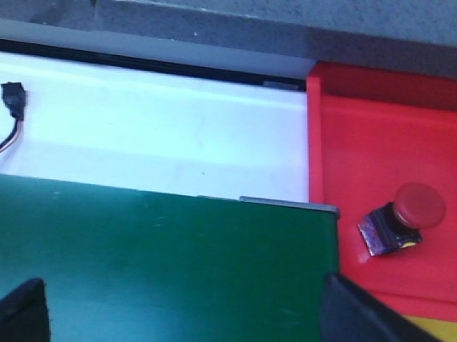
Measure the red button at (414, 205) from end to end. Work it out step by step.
Real size ≈ 3.6 cm
Edge pixels: (394, 205), (444, 205)
Size in the image = 444 - 394 = 50 px
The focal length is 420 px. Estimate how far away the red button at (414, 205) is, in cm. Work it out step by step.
Depth = focal length × real size / size in the image = 420 × 3.6 / 50 = 30.2 cm
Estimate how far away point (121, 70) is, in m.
0.46
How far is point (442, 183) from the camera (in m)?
0.42
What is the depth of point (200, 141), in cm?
42.7
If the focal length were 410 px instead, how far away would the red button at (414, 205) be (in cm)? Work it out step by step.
Depth = focal length × real size / size in the image = 410 × 3.6 / 50 = 29.5 cm
